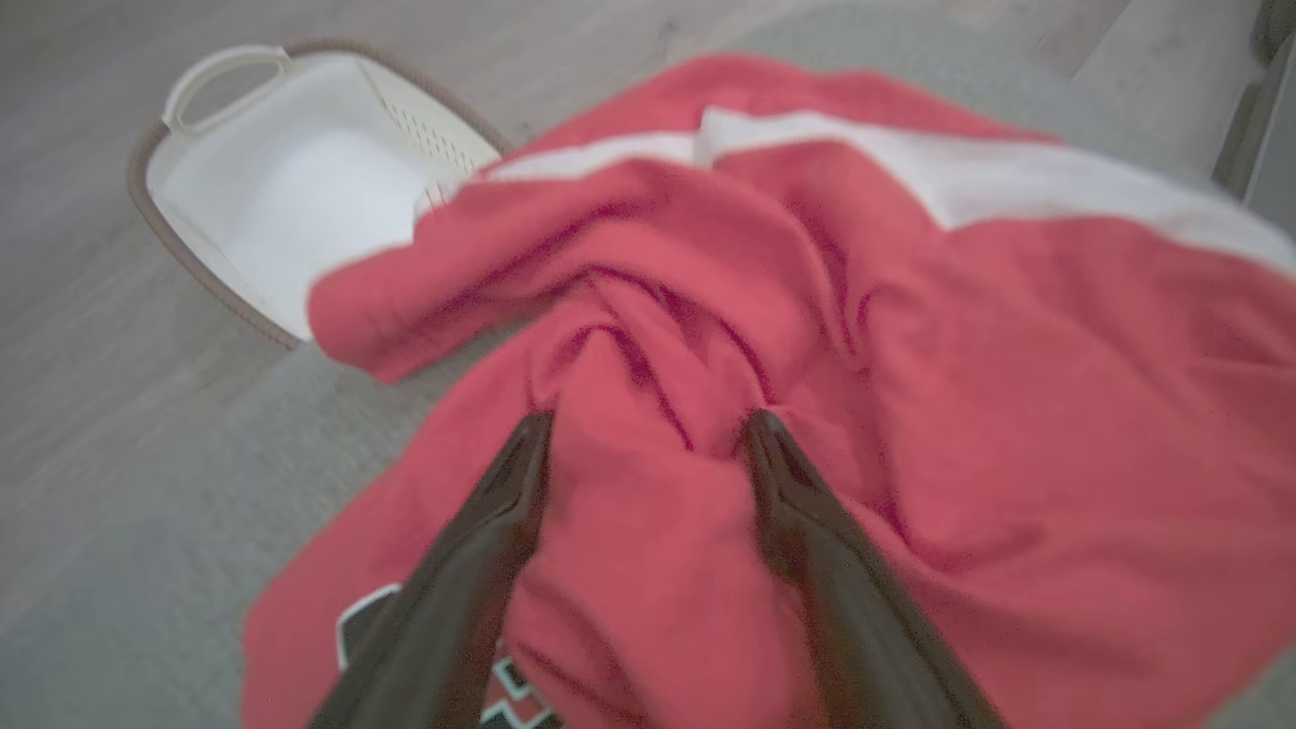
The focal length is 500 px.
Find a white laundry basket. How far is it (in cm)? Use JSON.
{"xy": [276, 188], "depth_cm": 41.7}
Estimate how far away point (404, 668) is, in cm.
5.6
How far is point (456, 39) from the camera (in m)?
0.67
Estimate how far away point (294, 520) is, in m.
0.12
